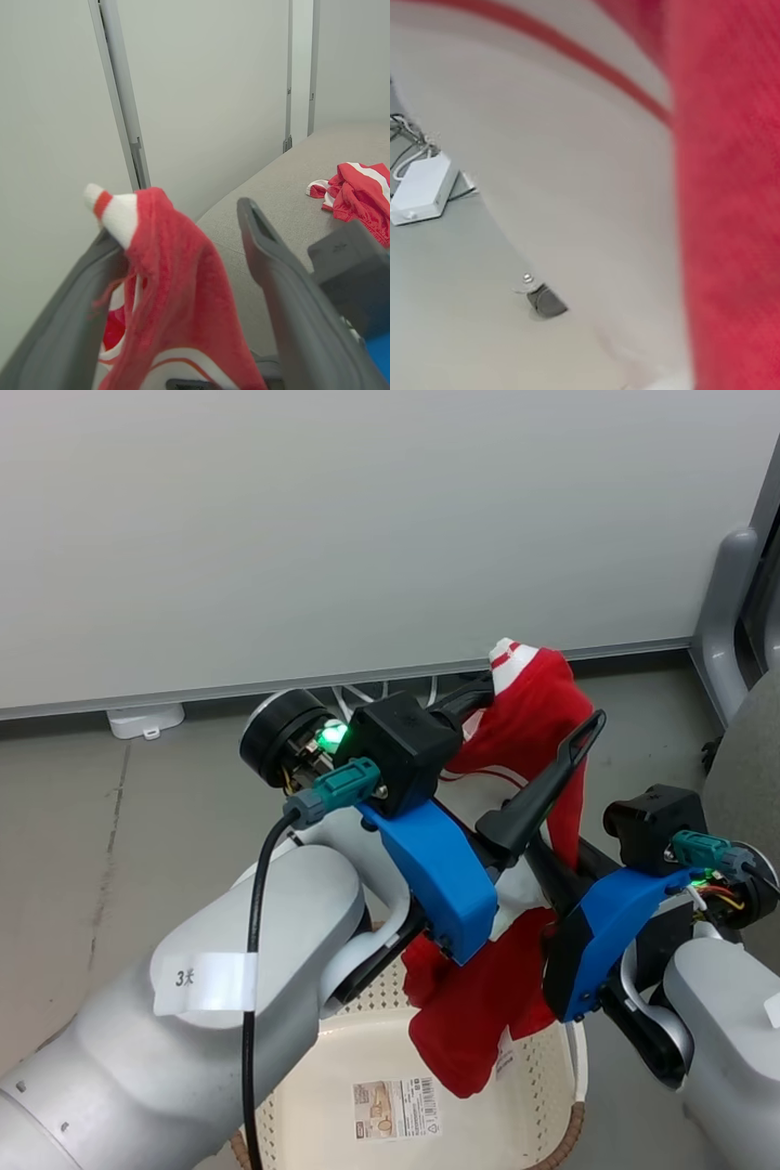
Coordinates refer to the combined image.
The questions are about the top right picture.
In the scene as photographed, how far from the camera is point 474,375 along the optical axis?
839mm

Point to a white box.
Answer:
(420,192)

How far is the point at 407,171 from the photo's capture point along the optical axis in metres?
1.364

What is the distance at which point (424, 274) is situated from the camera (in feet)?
3.536

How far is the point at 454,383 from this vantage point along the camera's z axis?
2.755ft

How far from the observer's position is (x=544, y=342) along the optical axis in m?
0.851

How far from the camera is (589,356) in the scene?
0.795 metres

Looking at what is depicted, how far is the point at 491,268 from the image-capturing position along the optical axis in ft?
3.413
